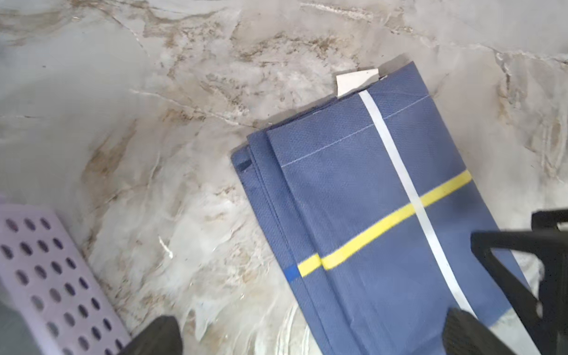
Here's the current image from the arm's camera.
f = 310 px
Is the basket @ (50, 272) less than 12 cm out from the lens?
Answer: No.
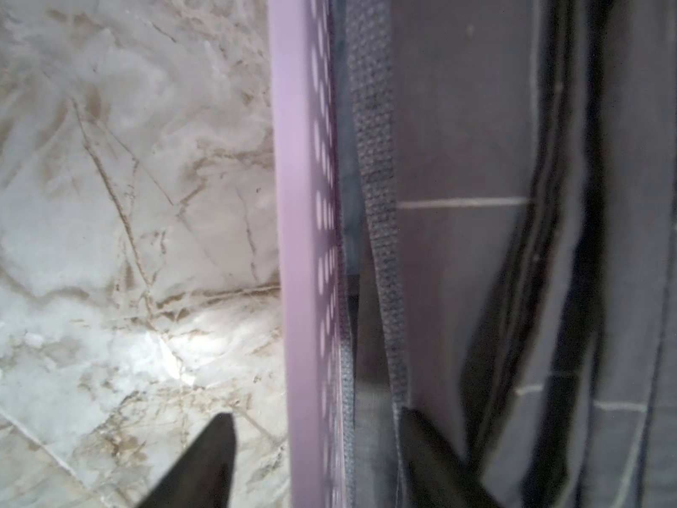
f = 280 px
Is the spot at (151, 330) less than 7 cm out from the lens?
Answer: No.
